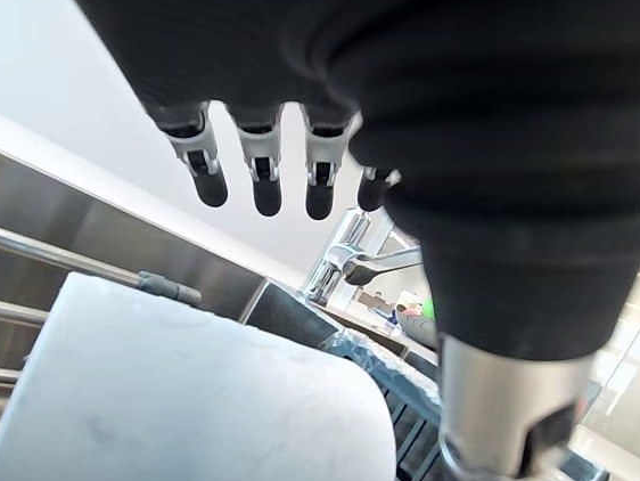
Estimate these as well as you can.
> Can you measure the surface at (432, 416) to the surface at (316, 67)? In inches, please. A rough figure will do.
11
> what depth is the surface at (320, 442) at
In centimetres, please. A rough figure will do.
11
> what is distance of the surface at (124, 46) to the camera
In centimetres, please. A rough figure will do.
7
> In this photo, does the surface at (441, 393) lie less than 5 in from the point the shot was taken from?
Yes.
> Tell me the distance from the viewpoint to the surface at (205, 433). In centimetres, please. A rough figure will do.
9
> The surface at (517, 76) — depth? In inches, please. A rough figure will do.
2
